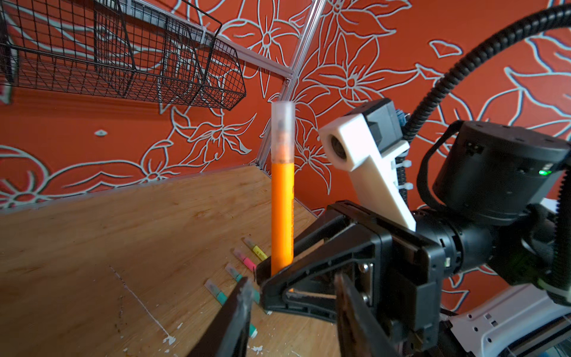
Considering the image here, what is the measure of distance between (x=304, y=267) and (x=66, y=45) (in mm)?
514

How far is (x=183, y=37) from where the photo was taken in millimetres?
457

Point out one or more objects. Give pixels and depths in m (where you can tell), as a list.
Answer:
- clear pen cap (281, 132)
- orange pen (281, 217): 0.129 m

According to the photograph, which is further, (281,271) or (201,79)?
(201,79)

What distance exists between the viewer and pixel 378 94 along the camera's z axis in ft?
2.198

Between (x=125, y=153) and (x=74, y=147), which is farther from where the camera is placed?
(x=125, y=153)

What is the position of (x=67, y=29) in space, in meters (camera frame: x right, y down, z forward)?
(-0.372, -0.221, 0.333)

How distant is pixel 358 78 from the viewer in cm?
69.4

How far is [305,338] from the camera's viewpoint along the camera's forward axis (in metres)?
0.402

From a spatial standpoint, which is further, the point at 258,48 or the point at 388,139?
the point at 258,48

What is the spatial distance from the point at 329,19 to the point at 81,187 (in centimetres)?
87.1

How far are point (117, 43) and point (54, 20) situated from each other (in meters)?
0.079

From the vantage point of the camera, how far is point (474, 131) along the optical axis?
14.4cm

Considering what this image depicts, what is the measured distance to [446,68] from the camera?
0.565 meters

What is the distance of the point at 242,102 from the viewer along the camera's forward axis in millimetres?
716

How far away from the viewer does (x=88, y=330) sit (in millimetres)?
292

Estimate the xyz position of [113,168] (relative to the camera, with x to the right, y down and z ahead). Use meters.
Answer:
(-0.444, -0.007, 0.502)

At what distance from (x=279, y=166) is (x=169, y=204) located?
52.3 cm
